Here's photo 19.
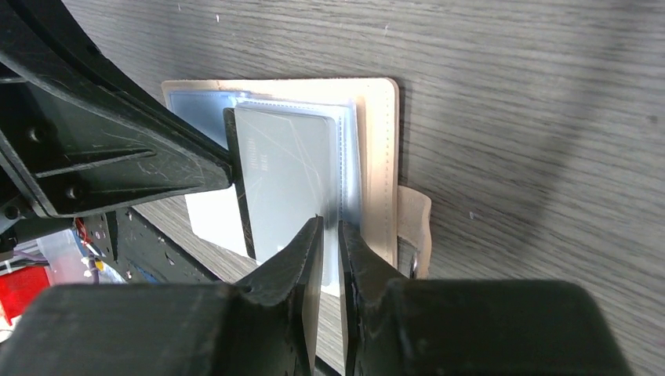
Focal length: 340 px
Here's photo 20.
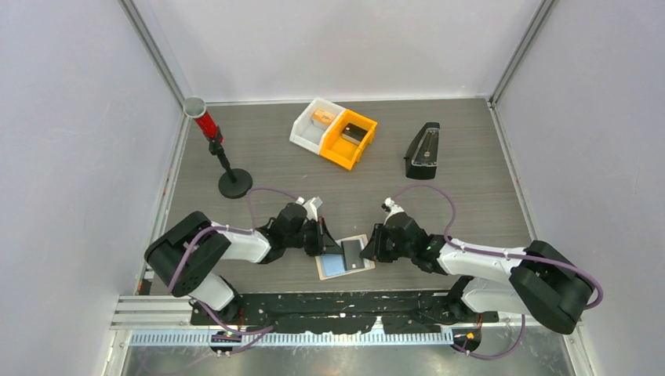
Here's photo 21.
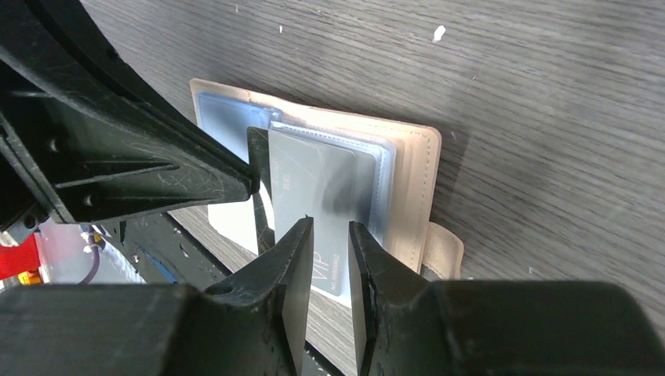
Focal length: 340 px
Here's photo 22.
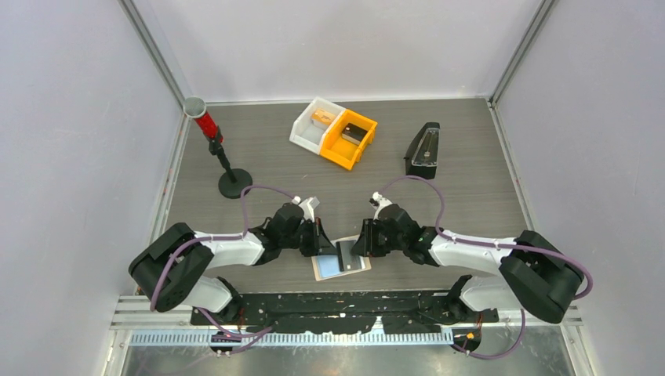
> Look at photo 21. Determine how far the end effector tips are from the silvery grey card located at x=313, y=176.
Approx. 0.025 m.
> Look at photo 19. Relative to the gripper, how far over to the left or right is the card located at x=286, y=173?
0.019 m to the left.
